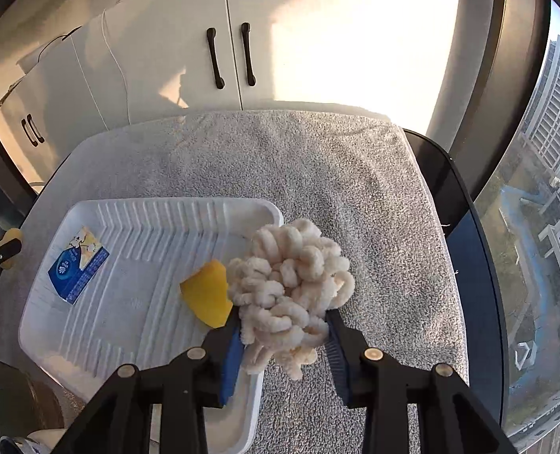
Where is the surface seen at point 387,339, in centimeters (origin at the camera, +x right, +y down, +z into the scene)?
(8.1, 8.3, 15.4)

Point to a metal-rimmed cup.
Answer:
(10, 392)

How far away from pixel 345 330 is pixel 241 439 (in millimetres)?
90

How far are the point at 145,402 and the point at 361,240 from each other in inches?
7.82

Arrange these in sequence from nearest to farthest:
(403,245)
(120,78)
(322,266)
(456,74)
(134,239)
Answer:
(322,266), (403,245), (134,239), (456,74), (120,78)

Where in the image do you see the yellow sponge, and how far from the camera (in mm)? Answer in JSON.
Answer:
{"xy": [206, 293], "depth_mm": 148}

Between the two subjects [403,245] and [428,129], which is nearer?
[403,245]

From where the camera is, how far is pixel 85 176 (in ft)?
1.03

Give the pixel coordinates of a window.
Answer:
(552,210)

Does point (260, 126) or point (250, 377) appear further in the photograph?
point (260, 126)

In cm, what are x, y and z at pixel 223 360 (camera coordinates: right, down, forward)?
(-2.0, 4.7, 7.5)

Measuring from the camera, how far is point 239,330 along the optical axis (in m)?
0.10

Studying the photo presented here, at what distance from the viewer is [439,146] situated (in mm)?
311

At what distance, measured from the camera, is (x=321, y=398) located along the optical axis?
133mm

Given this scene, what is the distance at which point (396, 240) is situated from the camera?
20.5 centimetres

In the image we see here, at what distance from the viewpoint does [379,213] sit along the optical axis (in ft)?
0.74

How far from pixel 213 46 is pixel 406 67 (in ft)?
1.13

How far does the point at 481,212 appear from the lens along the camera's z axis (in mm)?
476

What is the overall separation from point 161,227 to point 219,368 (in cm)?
18.9

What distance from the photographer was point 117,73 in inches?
14.27

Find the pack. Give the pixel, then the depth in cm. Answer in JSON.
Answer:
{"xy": [77, 268], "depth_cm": 17.7}
